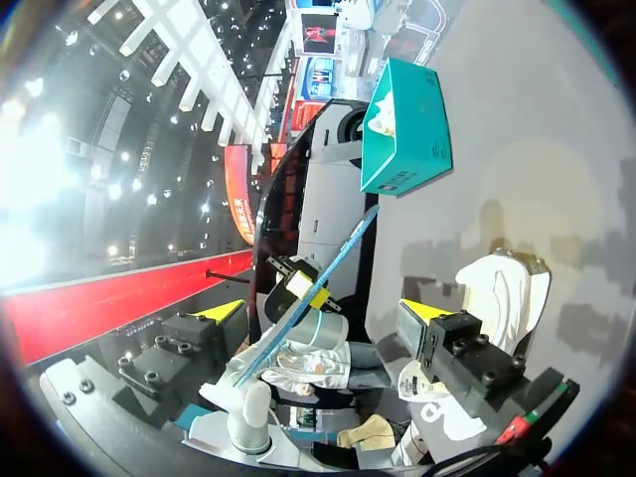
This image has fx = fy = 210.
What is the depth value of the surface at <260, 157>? 6830 mm
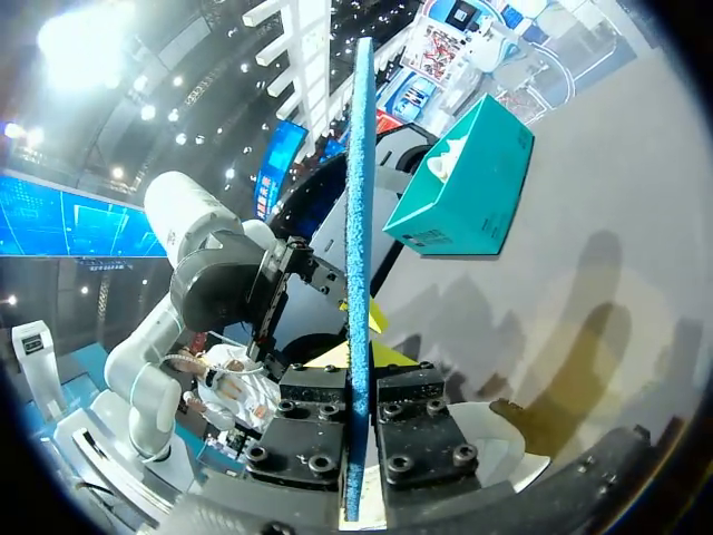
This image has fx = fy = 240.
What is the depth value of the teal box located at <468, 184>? 328 mm
